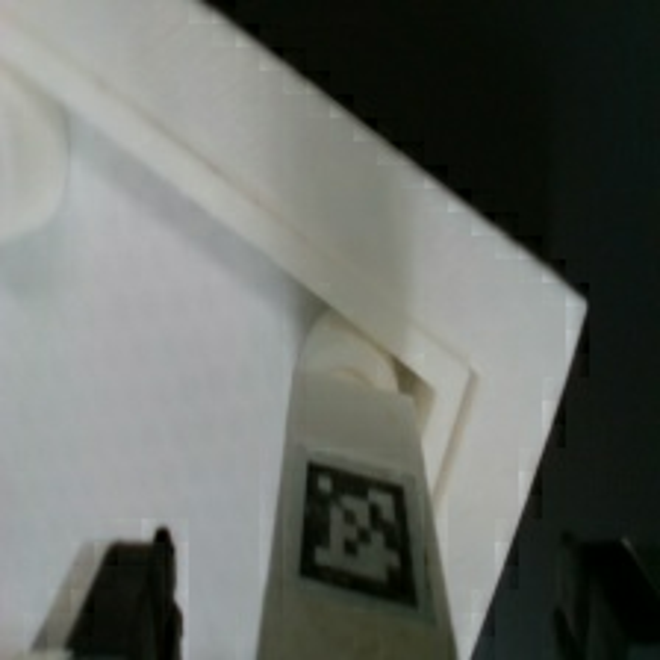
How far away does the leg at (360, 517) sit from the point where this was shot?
approx. 8.7 cm
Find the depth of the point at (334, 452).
approx. 9.7 cm
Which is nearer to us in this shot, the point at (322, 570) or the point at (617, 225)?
the point at (322, 570)
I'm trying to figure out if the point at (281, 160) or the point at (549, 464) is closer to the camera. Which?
the point at (281, 160)
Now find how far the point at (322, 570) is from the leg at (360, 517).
approx. 1.2 cm
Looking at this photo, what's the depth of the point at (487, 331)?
approx. 12.1 cm
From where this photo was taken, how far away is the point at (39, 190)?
approx. 13.9 cm
